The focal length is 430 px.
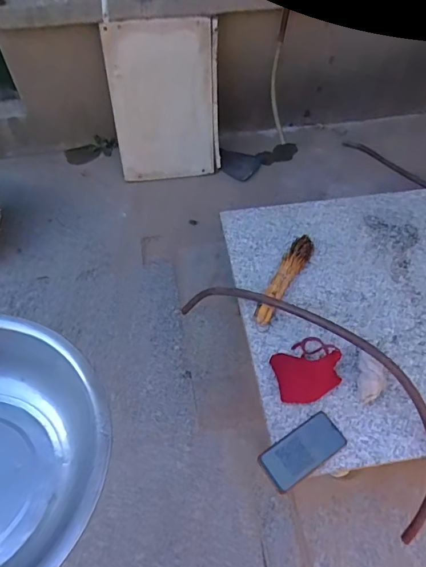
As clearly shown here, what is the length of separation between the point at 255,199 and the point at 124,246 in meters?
0.605

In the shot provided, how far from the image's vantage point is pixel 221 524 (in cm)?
111.7

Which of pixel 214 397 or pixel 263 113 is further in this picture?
pixel 263 113

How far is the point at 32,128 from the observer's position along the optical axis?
1.998 metres

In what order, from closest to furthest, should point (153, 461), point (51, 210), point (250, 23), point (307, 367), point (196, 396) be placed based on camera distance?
1. point (307, 367)
2. point (153, 461)
3. point (196, 396)
4. point (250, 23)
5. point (51, 210)

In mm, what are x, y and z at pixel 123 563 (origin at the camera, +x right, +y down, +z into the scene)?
(-222, 693, 1065)

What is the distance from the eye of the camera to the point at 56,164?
204.7 cm

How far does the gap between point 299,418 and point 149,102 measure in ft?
4.422

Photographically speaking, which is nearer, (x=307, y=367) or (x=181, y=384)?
(x=307, y=367)

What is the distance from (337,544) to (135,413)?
63.7 centimetres

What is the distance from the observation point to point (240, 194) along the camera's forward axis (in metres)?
1.873

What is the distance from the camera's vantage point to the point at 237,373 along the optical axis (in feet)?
4.468

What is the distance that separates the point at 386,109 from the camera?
209.0 centimetres

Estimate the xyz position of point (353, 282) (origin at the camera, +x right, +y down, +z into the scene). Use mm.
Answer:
(343, -2, 1055)

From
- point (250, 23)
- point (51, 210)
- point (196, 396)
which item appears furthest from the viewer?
point (51, 210)

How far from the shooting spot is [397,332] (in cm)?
97.7

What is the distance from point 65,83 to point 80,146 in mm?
295

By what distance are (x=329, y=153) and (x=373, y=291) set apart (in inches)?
44.19

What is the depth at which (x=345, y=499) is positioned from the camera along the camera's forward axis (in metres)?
1.156

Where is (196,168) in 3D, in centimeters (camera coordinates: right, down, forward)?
(-7.1, -50.5, 189.3)

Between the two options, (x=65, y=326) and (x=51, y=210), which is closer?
(x=65, y=326)

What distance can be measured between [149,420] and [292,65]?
1486mm

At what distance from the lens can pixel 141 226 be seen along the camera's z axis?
1775mm
